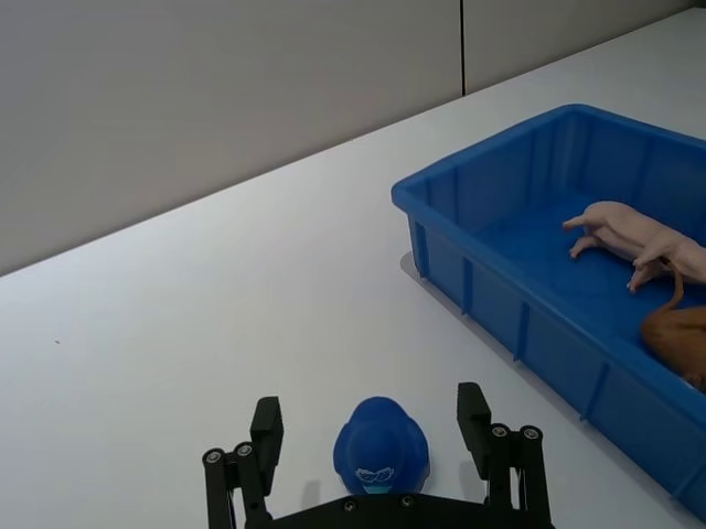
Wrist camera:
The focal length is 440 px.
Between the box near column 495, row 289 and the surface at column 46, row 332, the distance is 0.340 metres.
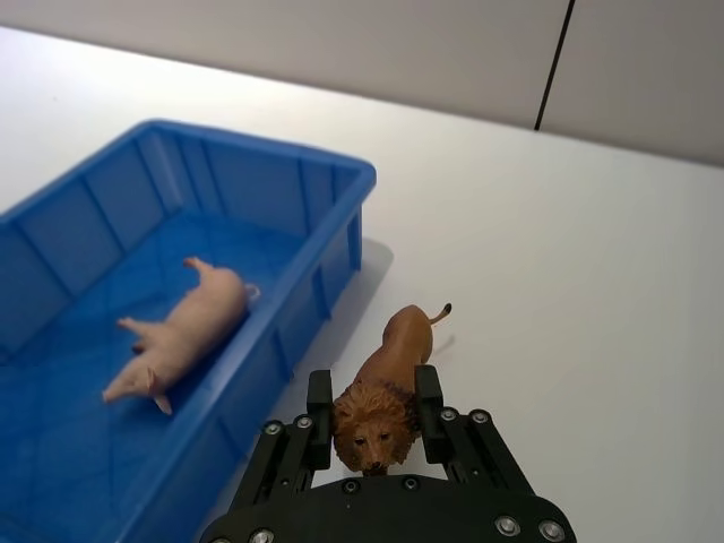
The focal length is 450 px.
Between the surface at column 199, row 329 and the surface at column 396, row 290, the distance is 0.126 metres.
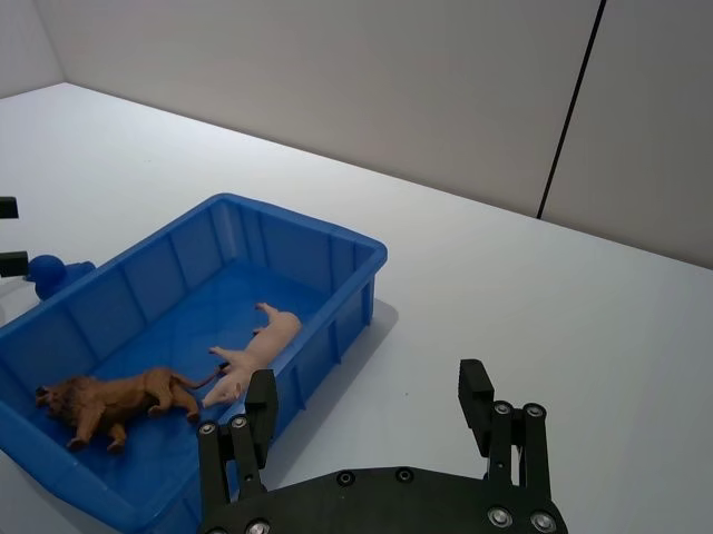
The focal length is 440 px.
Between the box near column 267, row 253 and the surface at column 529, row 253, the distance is 0.265 metres.
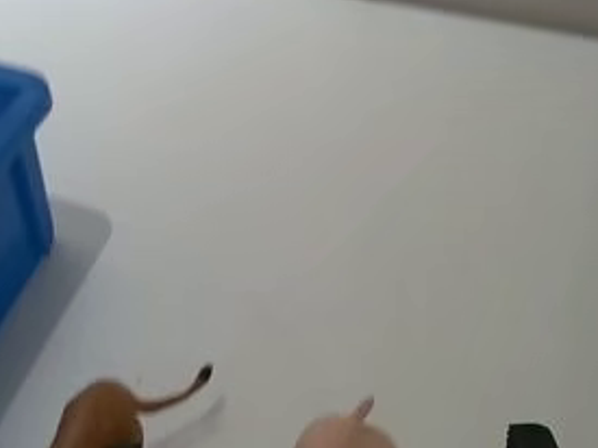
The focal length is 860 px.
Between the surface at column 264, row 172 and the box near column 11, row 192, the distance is 0.119 metres.
